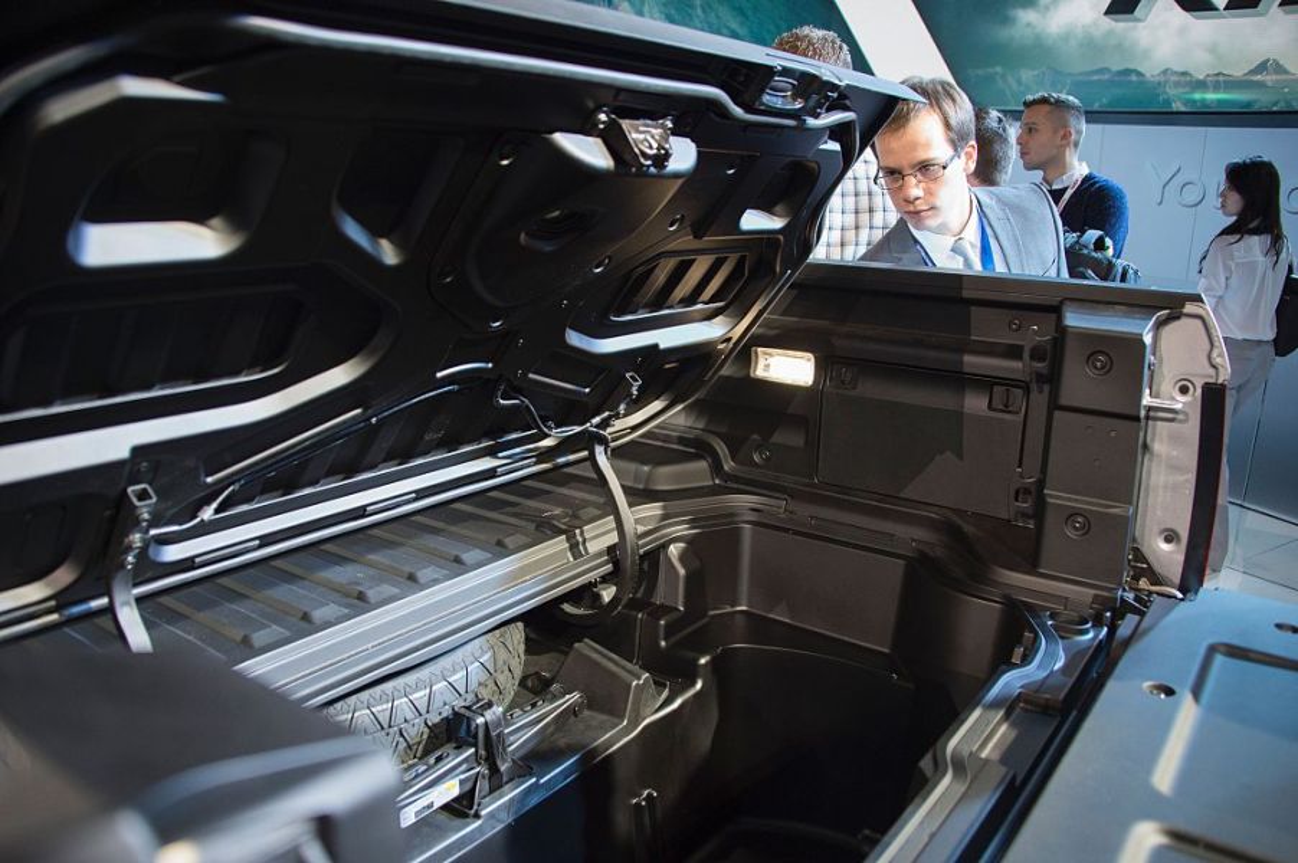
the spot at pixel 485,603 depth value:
1.59 m
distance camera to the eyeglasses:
2.12 m
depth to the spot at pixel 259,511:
1.51 m
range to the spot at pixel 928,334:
1.74 m
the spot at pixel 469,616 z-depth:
1.57 m
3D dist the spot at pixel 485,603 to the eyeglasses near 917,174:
0.96 m
